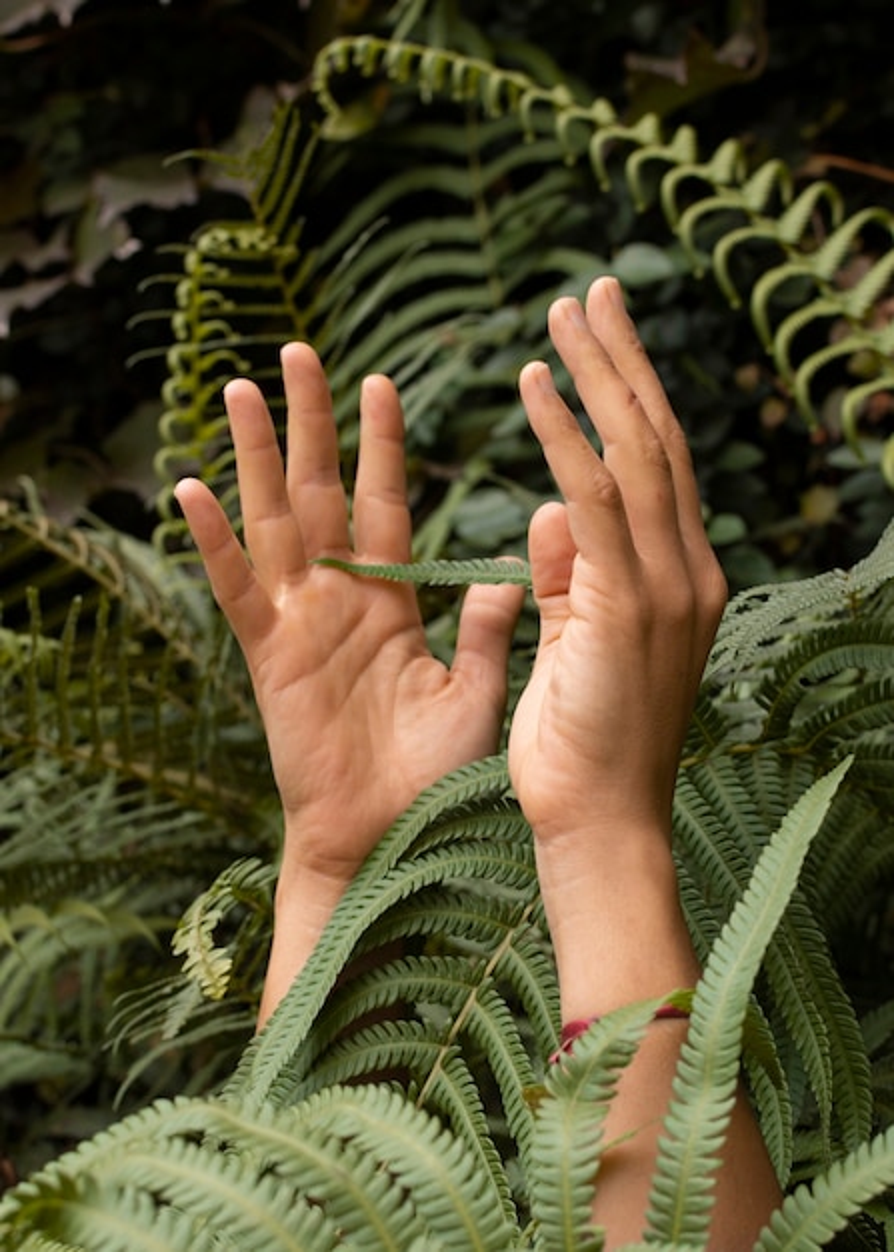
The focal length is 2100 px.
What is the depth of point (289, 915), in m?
0.894
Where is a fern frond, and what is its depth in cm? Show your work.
Position in the image: (725, 1031)
Opposite edges: (661, 1235), (845, 763)
Apparent span = sqrt((845 - 661)^2 + (1235 - 763)^2) = 507 px
Physical span ≈ 15.6 cm
Distance = focal length * physical span / apparent span = 2100 * 15.6 / 507 = 64.6 cm
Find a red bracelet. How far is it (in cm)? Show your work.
Position in the image: (587, 1023)
Opposite edges: (559, 1043), (687, 1009)
Apparent span = sqrt((687 - 559)^2 + (1043 - 1009)^2) = 132 px
Physical span ≈ 4.7 cm
Distance = focal length * physical span / apparent span = 2100 * 4.7 / 132 = 74.8 cm
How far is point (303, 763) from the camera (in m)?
0.893
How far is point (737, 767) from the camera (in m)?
0.873
